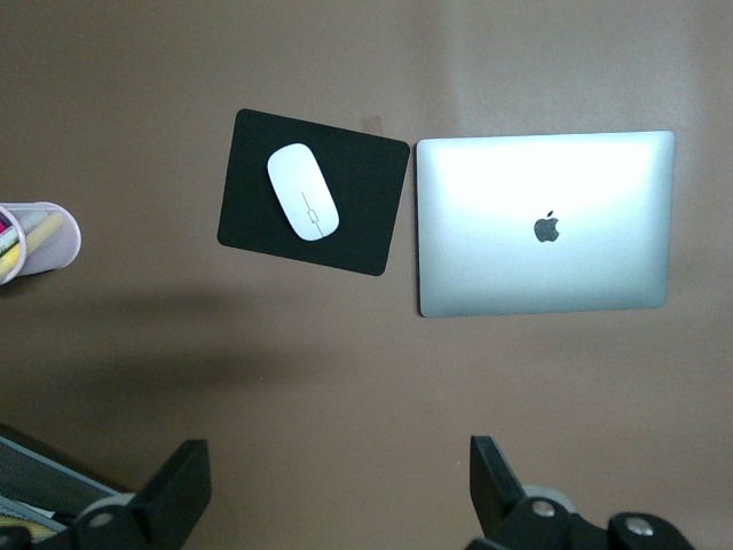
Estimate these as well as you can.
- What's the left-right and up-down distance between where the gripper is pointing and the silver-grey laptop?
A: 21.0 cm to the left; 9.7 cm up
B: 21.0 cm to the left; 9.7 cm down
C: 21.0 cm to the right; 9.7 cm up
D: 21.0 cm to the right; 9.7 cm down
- C
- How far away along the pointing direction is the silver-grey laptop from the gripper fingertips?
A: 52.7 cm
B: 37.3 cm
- B
